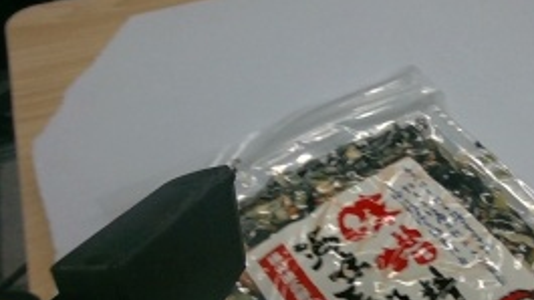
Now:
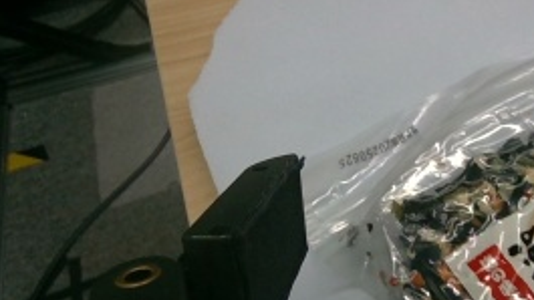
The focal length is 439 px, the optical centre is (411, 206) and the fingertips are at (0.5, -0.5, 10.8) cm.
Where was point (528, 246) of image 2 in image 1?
[313, 243]
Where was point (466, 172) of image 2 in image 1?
[267, 188]
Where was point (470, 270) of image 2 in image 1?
[259, 266]
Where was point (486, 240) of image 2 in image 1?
[276, 241]
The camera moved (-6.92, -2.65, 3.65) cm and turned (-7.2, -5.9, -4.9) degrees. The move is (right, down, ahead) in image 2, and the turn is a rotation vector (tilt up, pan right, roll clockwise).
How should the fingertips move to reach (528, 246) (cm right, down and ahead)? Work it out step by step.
Match in image 1: (313, 243)
Lens distortion: small
With the camera's turn undone = (313, 243) rotated by (7.2, 5.9, 4.9) degrees = (359, 181)
Shift in x = 359 - 528 = -169 px
Pixels from centre = 359 - 411 = -52 px
Depth = (focal length × move right - pixels from centre × move ahead) / shift = (439 × (-6.92) - (-52) × 3.65) / (-169) = (-3037.88 - (-189.8)) / (-169) = -2848.08 / (-169) = 16.9 cm
Right of the camera = (x - centre x) × depth / focal length = (528 - 411) × 16.9 / 439 = 4.5 cm
Down from the camera = (y - centre y) × depth / focal length = (246 - 206) × 16.9 / 439 = 1.5 cm
From the fingertips = (right, down, depth) - fingertips = (4.5, 1.5, 16.9) - (0.5, -0.5, 10.8) = (4.0, 2.0, 6.1) cm
Between the fingers? no
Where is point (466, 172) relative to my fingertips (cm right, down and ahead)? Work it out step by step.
Match in image 1: (267, 188)
Lens distortion: small
With the camera's turn undone = (267, 188) rotated by (7.2, 5.9, 4.9) degrees = (318, 123)
Shift in x = 318 - 466 = -148 px
Pixels from centre = 318 - 411 = -93 px
Depth = (focal length × move right - pixels from centre × move ahead) / shift = (439 × (-6.92) - (-93) × 3.65) / (-148) = (-3037.88 - (-339.45)) / (-148) = -2698.43 / (-148) = 18.2 cm
Right of the camera = (x - centre x) × depth / focal length = (466 - 411) × 18.2 / 439 = 2.3 cm
Down from the camera = (y - centre y) × depth / focal length = (172 - 206) × 18.2 / 439 = -1.4 cm
From the fingertips = (right, down, depth) - fingertips = (2.3, -1.4, 18.2) - (0.5, -0.5, 10.8) = (1.8, -0.9, 7.4) cm
Between the fingers? no
